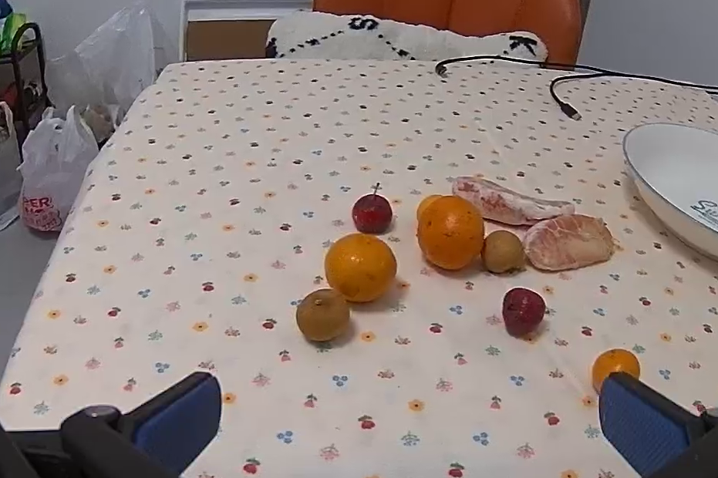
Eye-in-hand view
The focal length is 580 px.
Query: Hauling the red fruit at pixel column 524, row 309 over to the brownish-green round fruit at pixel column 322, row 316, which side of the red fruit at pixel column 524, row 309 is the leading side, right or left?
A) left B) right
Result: A
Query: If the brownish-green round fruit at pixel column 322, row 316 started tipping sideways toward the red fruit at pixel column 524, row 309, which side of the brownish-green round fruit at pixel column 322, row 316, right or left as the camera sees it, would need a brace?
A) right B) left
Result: A
